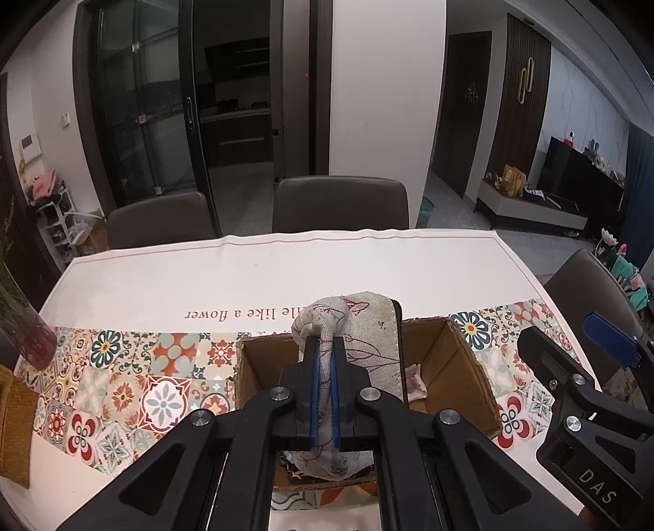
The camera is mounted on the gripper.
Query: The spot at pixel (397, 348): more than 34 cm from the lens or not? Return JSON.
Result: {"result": false}
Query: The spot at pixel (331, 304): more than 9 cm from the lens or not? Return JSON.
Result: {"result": true}
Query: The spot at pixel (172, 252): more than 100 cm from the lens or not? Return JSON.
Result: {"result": false}
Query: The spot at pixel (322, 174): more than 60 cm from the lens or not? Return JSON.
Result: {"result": true}
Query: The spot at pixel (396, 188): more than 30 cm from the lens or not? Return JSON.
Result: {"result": true}
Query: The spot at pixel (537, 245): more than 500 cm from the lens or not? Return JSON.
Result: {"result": false}
